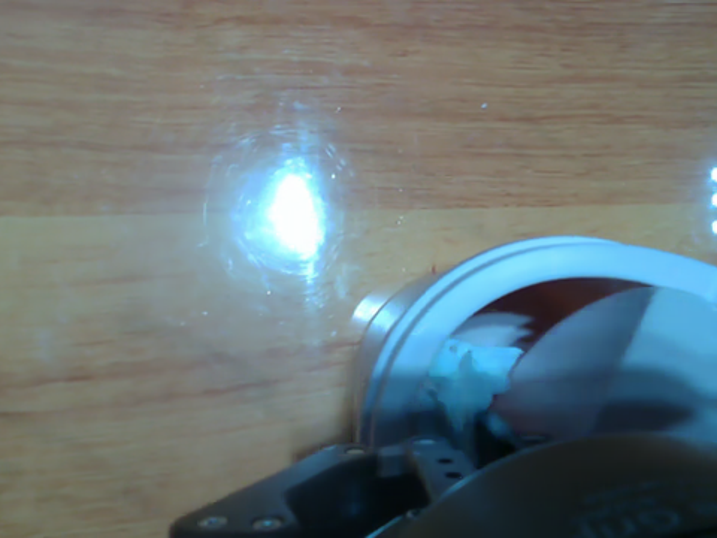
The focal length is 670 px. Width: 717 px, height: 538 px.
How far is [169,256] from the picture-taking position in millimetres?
348

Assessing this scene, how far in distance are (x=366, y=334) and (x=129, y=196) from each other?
0.142 meters

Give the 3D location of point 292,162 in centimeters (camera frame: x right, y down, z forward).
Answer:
(-3.5, -5.6, 35.4)

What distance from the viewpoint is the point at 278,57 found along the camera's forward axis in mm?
355

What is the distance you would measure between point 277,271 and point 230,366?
5.5 cm

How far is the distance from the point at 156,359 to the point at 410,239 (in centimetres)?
14.6

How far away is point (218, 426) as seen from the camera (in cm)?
34.7

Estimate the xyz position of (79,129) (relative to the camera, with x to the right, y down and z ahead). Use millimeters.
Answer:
(-144, -72, 347)

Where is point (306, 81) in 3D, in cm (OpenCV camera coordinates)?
(-2.7, -9.9, 35.5)

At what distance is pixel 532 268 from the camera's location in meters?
0.194

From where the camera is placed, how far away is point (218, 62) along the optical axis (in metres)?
0.353

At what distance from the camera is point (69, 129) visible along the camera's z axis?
34.7cm

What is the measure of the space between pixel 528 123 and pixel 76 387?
0.272 metres

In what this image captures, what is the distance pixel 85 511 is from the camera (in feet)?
1.116

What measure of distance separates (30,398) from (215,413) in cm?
9.4

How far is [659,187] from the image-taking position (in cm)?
36.6

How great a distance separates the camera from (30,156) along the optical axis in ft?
1.131

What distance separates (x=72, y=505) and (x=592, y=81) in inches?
13.72
